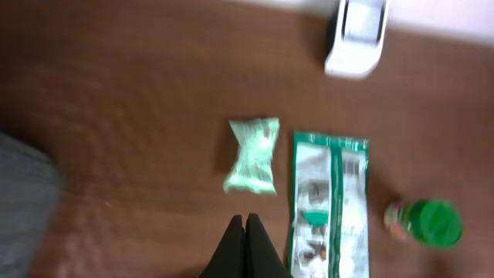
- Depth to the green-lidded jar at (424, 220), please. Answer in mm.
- About 353 mm.
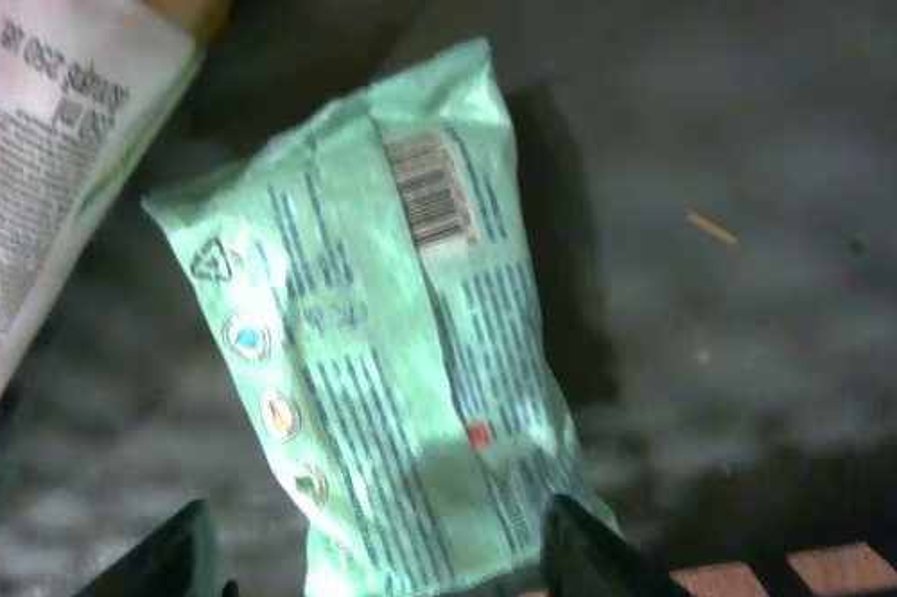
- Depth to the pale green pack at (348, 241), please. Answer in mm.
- About 118 mm.
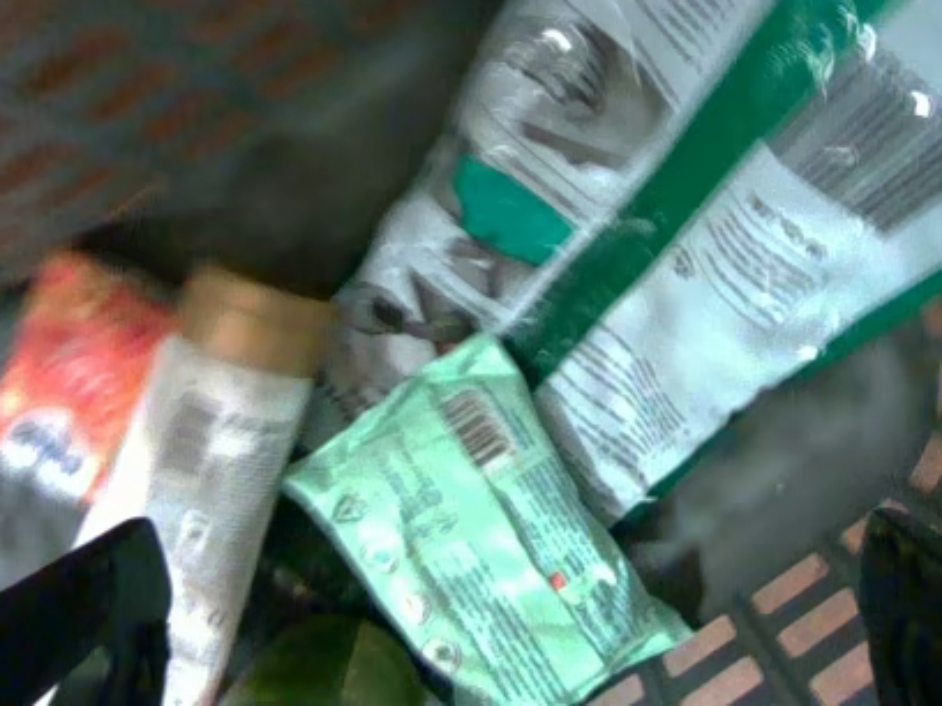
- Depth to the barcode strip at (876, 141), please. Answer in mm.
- About 167 mm.
